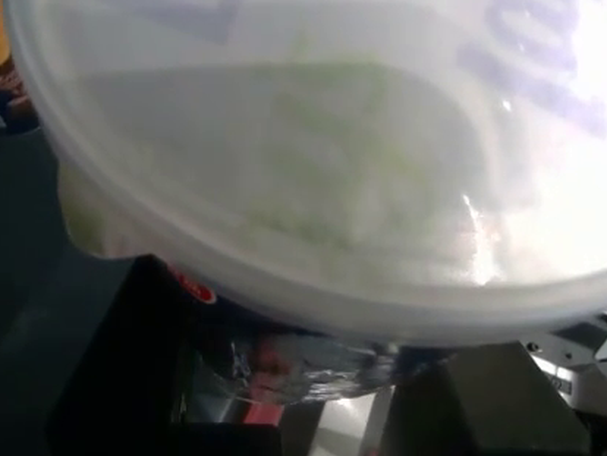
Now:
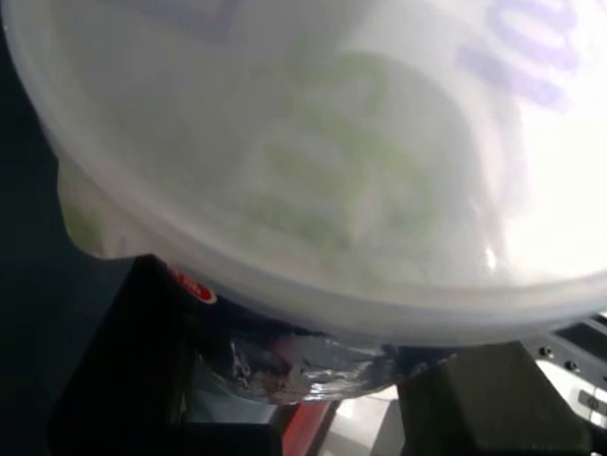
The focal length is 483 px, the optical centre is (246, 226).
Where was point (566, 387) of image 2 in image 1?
hidden
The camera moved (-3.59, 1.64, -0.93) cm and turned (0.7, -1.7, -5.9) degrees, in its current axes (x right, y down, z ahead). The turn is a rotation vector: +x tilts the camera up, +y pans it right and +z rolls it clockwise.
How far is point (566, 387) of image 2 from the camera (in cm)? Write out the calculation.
Match in image 1: hidden, so can't triangulate
Depth ≈ 42.8 cm
